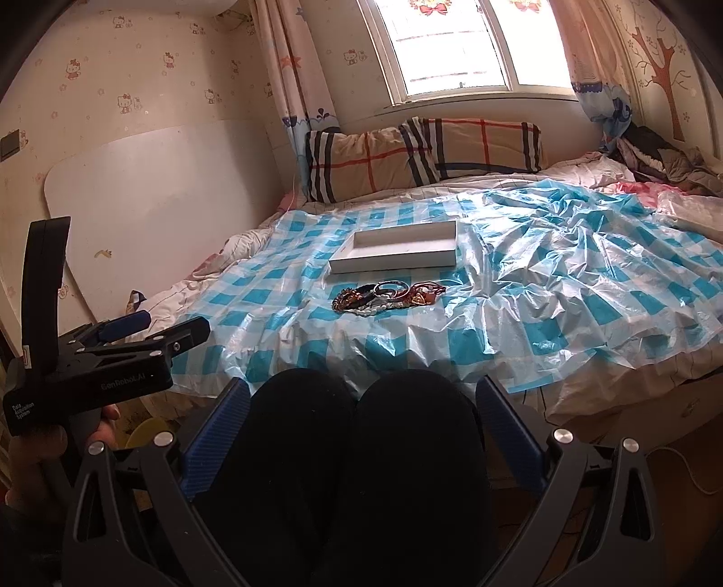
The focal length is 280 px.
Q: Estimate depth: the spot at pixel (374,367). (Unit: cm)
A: 35.6
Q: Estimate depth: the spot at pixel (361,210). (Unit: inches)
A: 44.4
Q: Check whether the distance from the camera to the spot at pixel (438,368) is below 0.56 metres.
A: yes
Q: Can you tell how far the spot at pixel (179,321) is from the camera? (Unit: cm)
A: 56.0
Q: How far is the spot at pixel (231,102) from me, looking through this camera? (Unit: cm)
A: 109.7
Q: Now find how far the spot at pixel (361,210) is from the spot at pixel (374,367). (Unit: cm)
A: 90.5
